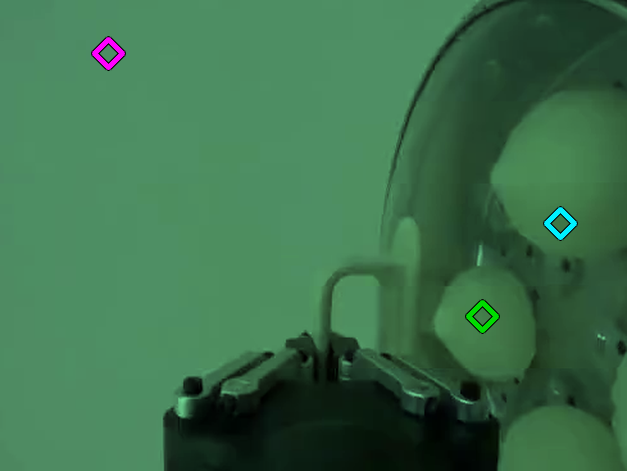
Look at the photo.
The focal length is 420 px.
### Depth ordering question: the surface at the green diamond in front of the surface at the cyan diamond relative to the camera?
no

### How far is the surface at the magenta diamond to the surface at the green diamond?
47.2cm

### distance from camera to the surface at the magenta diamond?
47.0cm

